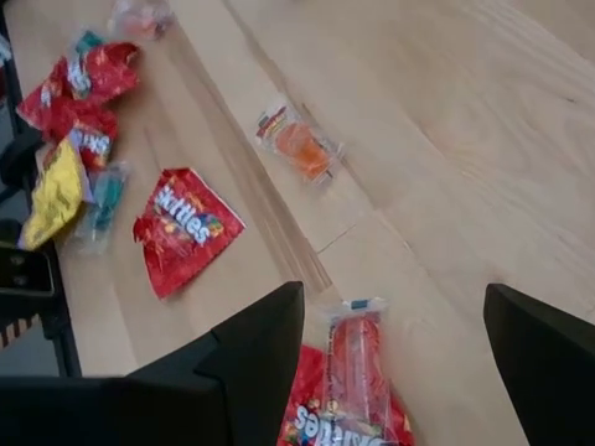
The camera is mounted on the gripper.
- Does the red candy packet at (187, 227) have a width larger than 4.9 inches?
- no
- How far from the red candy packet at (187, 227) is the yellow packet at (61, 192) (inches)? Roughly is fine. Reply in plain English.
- The real-world distance between the yellow packet at (61, 192) and the red candy packet at (187, 227) is approximately 5 inches.
